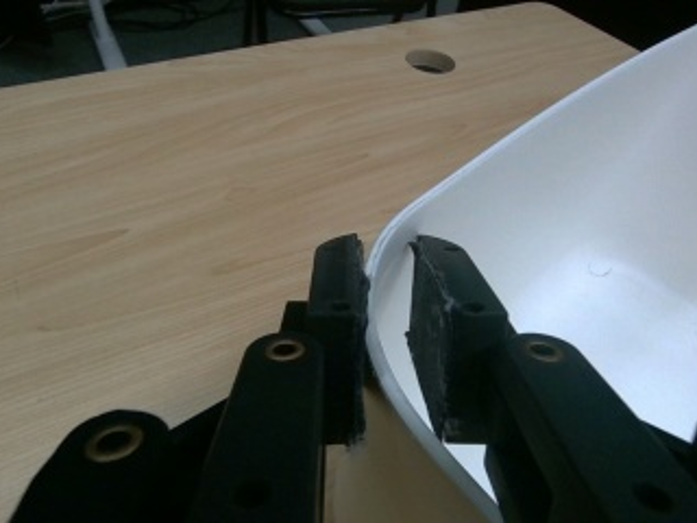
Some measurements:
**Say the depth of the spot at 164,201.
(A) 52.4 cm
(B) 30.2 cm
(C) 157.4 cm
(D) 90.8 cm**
(B) 30.2 cm

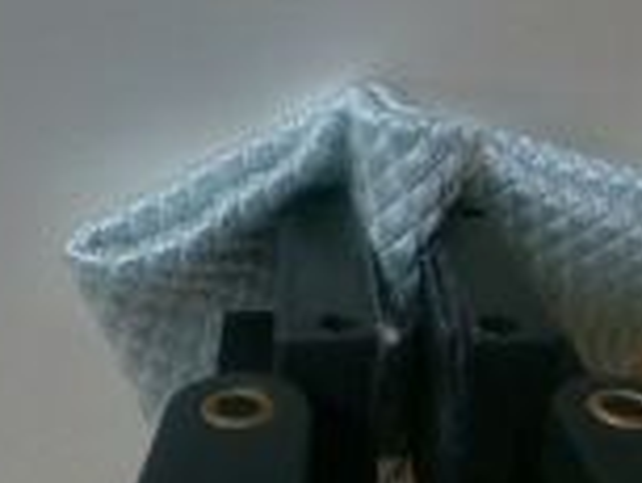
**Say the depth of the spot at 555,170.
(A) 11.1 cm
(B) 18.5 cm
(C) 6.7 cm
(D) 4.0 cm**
(A) 11.1 cm

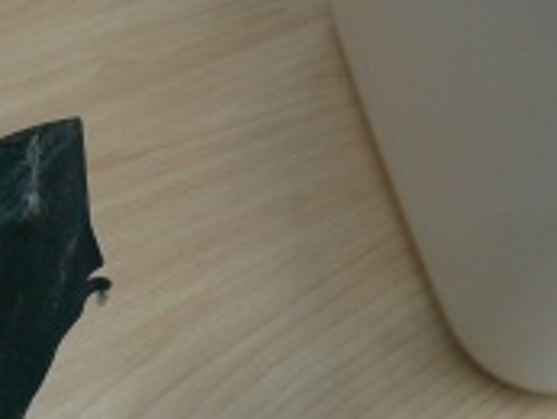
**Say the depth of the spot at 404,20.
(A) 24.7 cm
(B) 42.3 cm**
(A) 24.7 cm

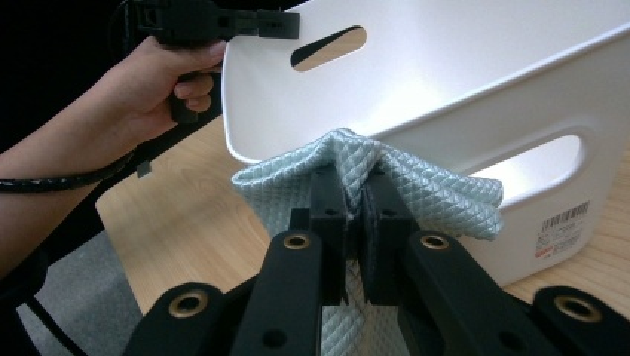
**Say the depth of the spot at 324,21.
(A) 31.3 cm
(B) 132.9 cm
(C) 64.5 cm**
(A) 31.3 cm

